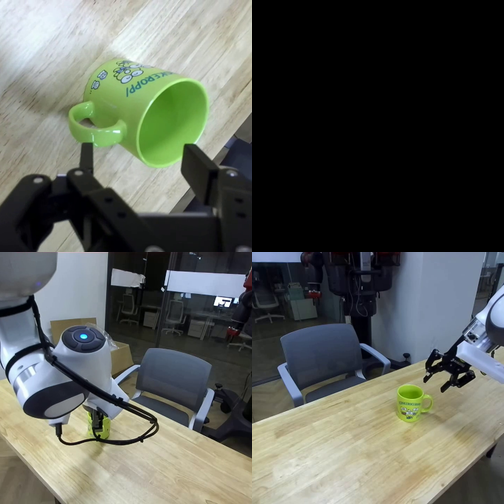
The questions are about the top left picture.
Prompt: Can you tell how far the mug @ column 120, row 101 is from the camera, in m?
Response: 0.221 m.

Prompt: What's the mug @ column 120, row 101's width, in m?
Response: 0.078 m, roughly.

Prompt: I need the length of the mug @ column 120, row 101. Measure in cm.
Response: That's around 12.3 cm.

